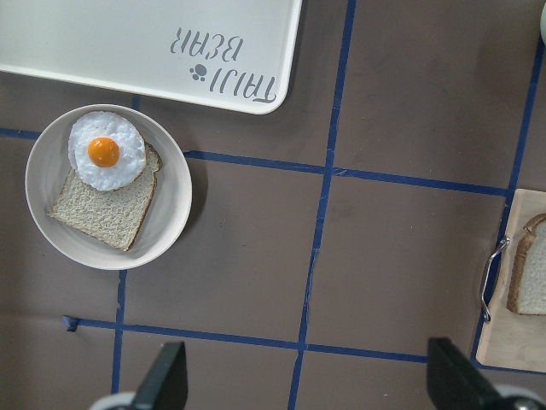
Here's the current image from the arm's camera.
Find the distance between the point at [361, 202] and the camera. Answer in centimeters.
About 50.6 cm.
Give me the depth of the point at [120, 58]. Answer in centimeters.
About 47.5 cm.
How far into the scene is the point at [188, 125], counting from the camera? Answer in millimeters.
About 490 mm.
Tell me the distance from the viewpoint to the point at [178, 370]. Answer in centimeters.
About 13.5 cm.
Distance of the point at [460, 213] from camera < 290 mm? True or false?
False.
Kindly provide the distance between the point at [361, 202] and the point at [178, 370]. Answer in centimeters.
About 40.3 cm.
